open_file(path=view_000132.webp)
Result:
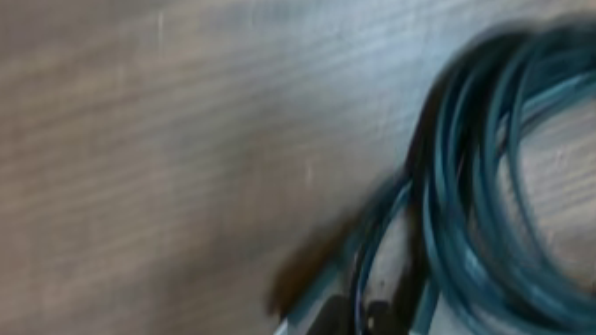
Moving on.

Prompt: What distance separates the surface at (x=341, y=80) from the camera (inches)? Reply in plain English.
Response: The camera is 7.0 inches from the surface at (x=341, y=80).

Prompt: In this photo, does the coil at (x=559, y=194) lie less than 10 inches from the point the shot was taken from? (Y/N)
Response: Y

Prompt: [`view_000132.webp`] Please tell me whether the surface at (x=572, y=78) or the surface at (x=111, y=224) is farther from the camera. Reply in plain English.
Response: The surface at (x=111, y=224) is further.

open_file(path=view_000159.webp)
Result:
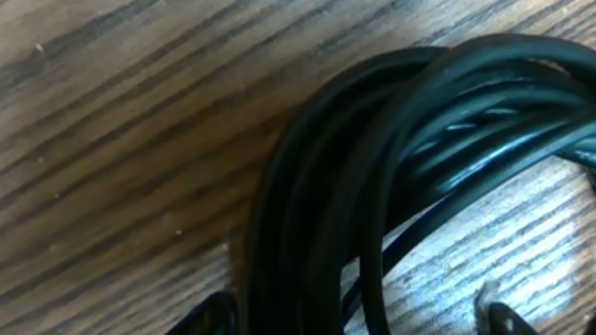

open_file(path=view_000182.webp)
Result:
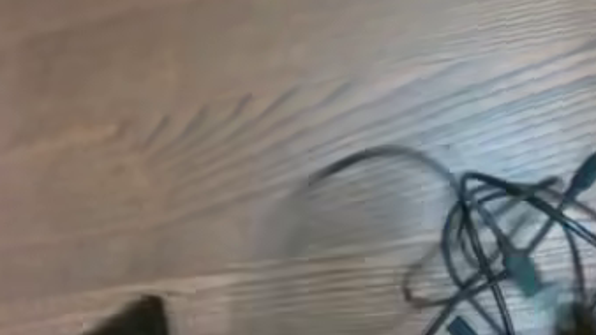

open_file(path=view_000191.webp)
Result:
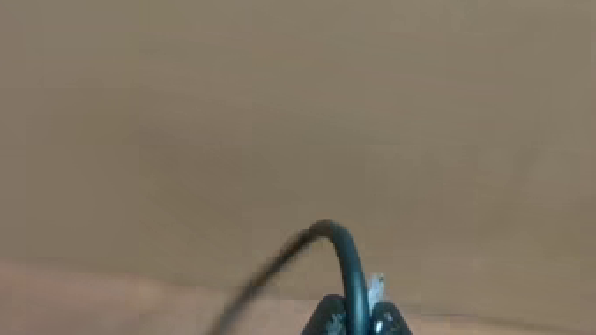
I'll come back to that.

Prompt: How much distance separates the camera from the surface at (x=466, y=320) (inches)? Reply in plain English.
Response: Roughly 30.8 inches from the viewpoint.

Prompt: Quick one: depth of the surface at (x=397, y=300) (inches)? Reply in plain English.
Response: It's roughly 30.2 inches from the lens.

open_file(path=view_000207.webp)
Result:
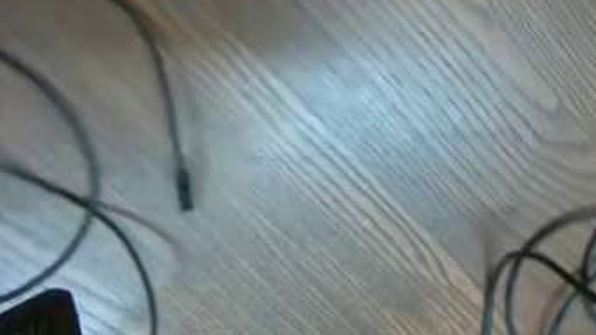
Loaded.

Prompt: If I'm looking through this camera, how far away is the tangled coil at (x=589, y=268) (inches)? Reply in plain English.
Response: It's 15.7 inches away.

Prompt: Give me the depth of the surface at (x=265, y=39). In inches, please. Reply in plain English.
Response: 13.1 inches or so.

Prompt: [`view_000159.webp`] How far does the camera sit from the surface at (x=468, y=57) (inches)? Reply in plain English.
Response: Somewhere near 3.6 inches.

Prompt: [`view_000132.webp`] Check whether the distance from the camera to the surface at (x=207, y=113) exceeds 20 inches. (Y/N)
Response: N

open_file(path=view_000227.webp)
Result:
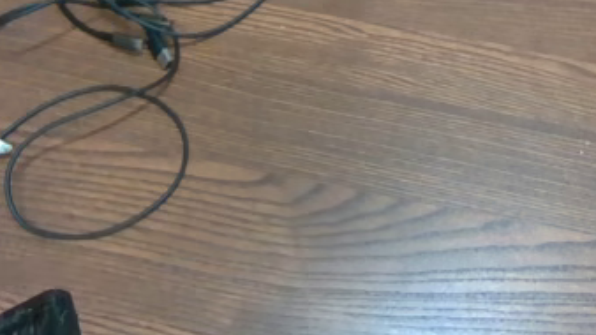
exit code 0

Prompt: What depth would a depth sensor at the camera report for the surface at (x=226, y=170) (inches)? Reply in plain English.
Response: Depth: 17.2 inches.

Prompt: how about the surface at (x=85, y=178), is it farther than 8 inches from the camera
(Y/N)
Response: Y

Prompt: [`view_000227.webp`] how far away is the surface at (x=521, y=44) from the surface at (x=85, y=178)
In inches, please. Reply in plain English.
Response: Estimated: 14.7 inches.

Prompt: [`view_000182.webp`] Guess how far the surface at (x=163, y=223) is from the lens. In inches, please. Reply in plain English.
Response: That's 17.2 inches.

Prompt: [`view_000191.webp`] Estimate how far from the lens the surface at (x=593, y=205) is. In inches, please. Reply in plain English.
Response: The surface at (x=593, y=205) sits about 24.5 inches away.

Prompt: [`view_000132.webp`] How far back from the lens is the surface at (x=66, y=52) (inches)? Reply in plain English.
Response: 7.2 inches.

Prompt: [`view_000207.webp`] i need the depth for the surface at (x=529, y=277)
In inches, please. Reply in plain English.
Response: About 15.6 inches.

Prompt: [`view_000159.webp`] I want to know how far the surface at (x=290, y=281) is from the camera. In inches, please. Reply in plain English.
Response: Looks like 4.1 inches.

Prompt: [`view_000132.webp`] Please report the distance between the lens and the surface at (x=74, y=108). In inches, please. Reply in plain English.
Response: Estimated at 7.3 inches.

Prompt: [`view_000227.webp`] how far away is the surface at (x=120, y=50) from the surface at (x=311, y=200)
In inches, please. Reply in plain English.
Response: 8.2 inches

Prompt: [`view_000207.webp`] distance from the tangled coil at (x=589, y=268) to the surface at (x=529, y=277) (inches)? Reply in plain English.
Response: Around 1.9 inches, point to point.

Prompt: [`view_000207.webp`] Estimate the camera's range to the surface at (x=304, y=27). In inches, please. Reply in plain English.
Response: Approximately 13.1 inches.

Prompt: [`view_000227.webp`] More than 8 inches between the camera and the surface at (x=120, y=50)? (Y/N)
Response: Y

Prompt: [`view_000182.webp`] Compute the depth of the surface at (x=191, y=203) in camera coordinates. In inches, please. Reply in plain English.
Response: About 17.2 inches.

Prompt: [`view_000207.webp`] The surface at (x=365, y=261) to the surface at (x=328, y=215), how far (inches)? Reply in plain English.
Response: It comes to 1.6 inches.

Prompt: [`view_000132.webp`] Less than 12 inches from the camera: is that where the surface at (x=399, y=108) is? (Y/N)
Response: Y

